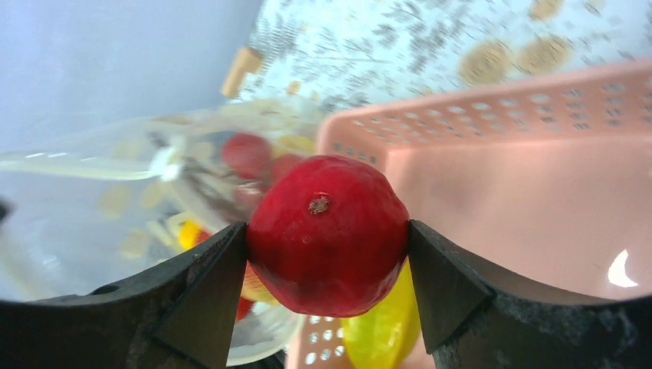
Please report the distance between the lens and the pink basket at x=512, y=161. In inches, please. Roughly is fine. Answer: 10
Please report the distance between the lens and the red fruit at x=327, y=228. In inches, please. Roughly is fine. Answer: 5
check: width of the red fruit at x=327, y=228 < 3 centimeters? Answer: no
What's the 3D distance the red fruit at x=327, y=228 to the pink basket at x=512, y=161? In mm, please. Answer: 184
